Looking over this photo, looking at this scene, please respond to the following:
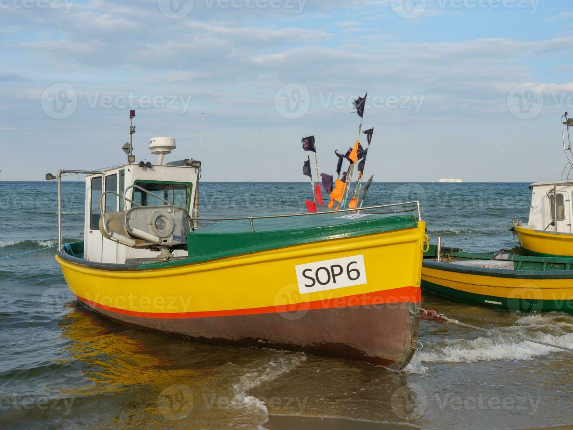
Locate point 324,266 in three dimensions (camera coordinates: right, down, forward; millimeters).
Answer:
(402, 539, 5207)

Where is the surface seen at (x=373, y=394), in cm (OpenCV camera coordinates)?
(90, 185, 511)

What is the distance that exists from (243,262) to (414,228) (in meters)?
1.87

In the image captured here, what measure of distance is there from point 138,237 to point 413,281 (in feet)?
11.5

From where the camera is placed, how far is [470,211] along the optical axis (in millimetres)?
36344

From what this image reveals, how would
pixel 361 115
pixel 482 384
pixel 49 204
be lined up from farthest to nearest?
1. pixel 49 204
2. pixel 361 115
3. pixel 482 384

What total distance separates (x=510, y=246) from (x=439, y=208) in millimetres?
21867

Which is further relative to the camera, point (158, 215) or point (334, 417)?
point (158, 215)

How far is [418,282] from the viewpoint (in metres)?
5.24

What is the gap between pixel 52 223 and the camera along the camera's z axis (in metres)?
25.0

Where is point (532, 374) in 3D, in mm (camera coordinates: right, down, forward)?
(2863, 1847, 5738)

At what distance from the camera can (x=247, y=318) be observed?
583cm

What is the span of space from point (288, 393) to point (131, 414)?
1.57 m

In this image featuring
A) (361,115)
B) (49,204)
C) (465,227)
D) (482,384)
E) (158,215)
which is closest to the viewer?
(482,384)

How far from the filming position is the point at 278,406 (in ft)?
15.8

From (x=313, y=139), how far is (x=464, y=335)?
4462 millimetres

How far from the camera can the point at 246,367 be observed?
5891 mm

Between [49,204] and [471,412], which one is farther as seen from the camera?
[49,204]

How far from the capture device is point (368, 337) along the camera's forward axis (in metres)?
5.49

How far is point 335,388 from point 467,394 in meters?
1.37

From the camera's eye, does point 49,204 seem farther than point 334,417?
Yes

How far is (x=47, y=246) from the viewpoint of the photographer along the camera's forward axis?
17484mm

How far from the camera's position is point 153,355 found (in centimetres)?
652
